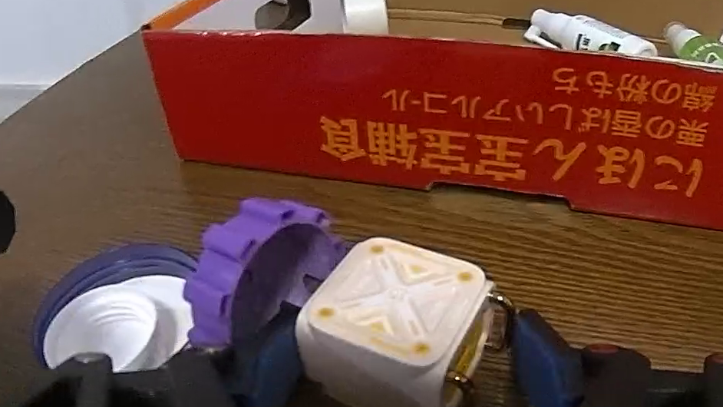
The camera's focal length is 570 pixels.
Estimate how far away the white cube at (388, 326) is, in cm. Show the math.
True size ≈ 4.4 cm
Edge pixels: (311, 295), (478, 364)
Size in pixels = √((478 - 311)² + (364 - 295)²) = 181 px
Depth = focal length · true size / size in pixels = 570 · 4.4 / 181 = 13.9 cm
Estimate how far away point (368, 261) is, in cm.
14.7
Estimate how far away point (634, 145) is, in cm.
20.1
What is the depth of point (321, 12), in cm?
37.5
